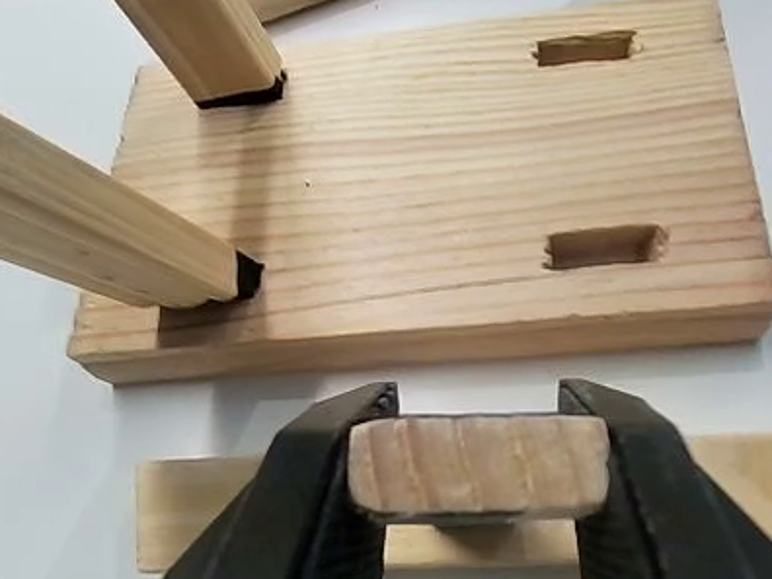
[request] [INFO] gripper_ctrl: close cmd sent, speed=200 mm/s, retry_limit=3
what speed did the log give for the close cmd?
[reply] 200 mm/s
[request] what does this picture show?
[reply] A black gripper holding a wooden piece in front of a slotted wooden board that has two posts fitted into it.
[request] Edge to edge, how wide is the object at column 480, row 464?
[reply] 1.3 cm.
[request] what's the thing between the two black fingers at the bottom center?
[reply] the end of a wooden piece
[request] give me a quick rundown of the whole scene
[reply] A light wooden board with slots lies on a white surface, with two wooden posts standing in the slots on its left and two empty slots on its right. Black gripper fingers at the bottom hold a wooden piece with its end facing the camera. Another wooden piece lies beneath the gripper, and part of one more shows at the top edge.
